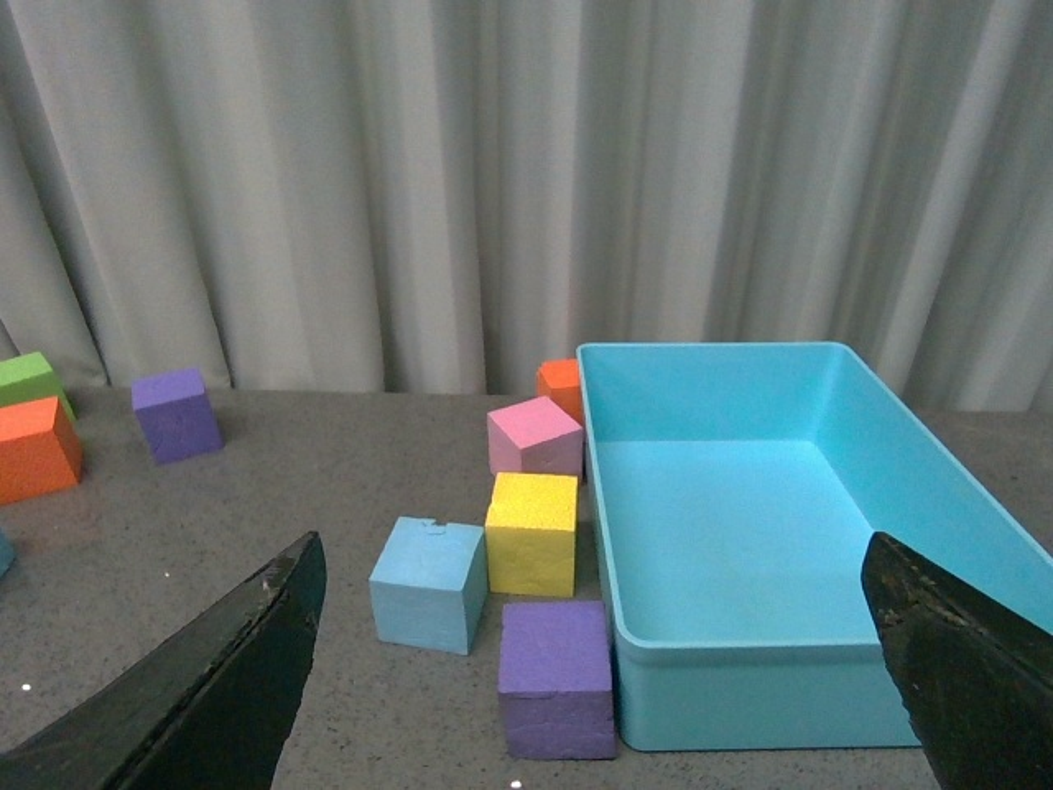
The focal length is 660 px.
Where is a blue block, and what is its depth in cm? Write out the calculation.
Pixel: (430, 585)
Endpoints: (418, 645), (438, 523)
Size in the image = √((438 − 418)² + (645 − 523)²) = 124 px
Actual size ≈ 7.9 cm
Depth = focal length × actual size / size in the image = 660 × 7.9 / 124 = 42.0 cm
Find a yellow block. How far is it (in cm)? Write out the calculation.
Pixel: (532, 517)
Endpoints: (485, 533), (574, 536)
Size in the image = √((574 − 485)² + (536 − 533)²) = 89 px
Actual size ≈ 5.9 cm
Depth = focal length × actual size / size in the image = 660 × 5.9 / 89 = 43.8 cm
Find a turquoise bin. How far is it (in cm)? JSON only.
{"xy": [751, 464], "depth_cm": 59.7}
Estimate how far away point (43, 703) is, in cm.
39.2
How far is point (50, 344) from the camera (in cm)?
69.8
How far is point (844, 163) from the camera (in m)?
0.592
